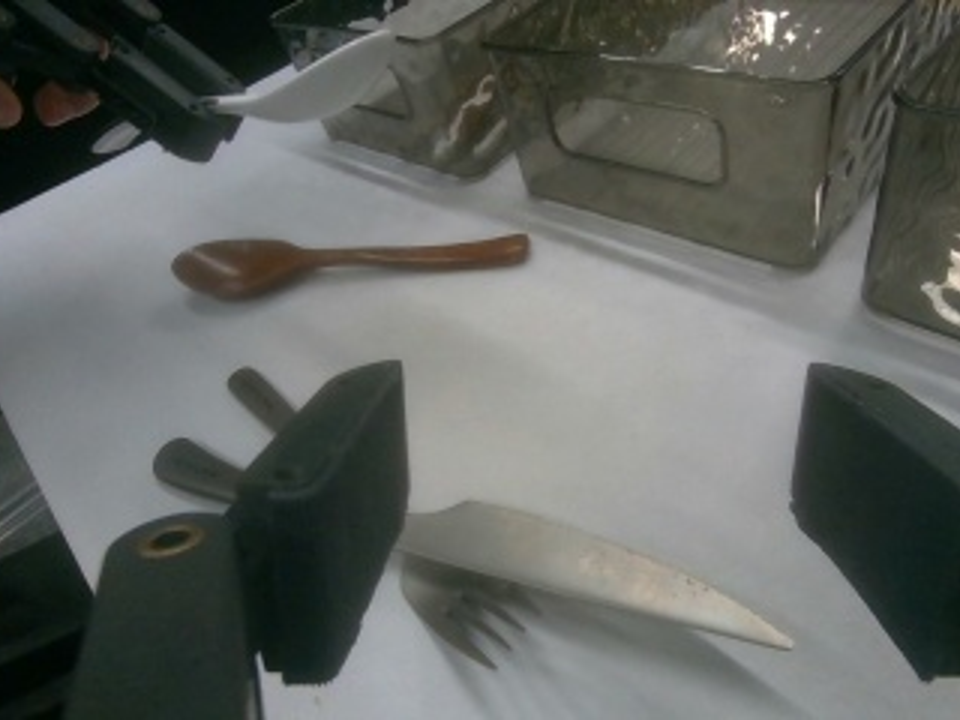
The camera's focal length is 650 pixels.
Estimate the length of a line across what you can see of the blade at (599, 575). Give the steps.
Actual span: about 1.5 cm
Edges: (592, 601), (608, 543)
Apparent span = sqrt((608 - 592)^2 + (601 - 543)^2) = 60 px
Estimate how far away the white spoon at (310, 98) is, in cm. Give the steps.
Actual span: about 1.7 cm
Edges: (301, 73), (318, 118)
Apparent span = sqrt((318 - 301)^2 + (118 - 73)^2) = 48 px
Distance from the camera = focal length * actual span / apparent span = 650 * 1.7 / 48 = 23.0 cm
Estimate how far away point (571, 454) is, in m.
0.218
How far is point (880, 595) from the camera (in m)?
0.078
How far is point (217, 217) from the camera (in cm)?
38.6
